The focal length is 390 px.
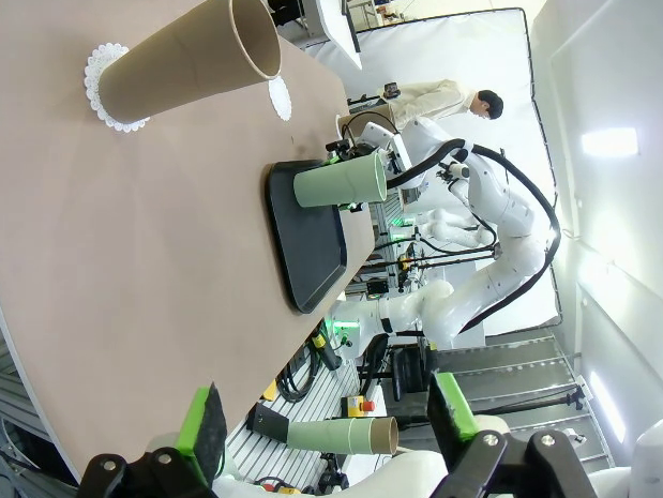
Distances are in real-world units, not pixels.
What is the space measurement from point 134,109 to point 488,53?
3.13m

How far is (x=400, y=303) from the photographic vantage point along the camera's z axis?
1157 millimetres

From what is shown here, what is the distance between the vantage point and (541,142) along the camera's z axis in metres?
2.98

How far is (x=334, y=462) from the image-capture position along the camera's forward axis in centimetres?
101.6

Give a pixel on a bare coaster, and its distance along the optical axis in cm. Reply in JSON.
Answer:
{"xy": [280, 97], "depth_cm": 69.7}

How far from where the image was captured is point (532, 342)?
14.220ft

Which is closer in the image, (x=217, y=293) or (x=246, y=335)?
(x=217, y=293)

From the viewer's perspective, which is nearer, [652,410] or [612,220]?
[652,410]

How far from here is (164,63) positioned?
26.2cm

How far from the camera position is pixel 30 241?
0.22 metres

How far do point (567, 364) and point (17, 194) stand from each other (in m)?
4.99

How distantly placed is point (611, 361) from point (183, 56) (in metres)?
4.30

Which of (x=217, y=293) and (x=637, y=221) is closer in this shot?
(x=217, y=293)

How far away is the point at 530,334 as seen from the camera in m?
4.39

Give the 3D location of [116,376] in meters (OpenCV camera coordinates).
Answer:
(-0.184, 0.108, 0.284)

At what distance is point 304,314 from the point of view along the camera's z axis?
68.1cm

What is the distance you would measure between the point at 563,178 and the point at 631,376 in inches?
89.35

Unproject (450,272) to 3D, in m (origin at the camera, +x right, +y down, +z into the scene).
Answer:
(0.876, 0.173, 2.767)
